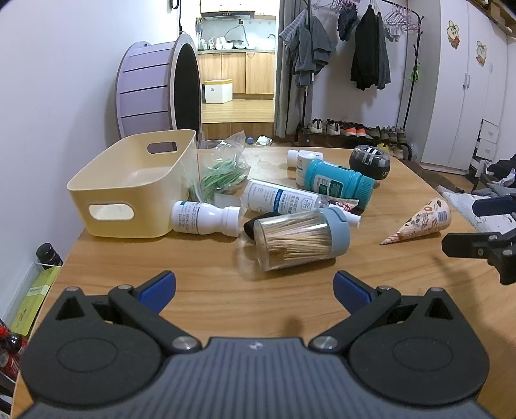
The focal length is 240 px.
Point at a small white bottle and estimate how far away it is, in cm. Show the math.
Pixel: (190, 217)
Endpoints: (204, 234), (207, 203)
Apparent size = √((207 - 204)² + (234 - 203)²) = 31 px
Real size ≈ 3.2 cm
Distance from the camera = focal length · real size / apparent size = 240 · 3.2 / 31 = 24.8 cm
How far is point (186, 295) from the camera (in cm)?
19.4
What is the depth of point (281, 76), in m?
1.743
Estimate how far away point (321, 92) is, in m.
1.853
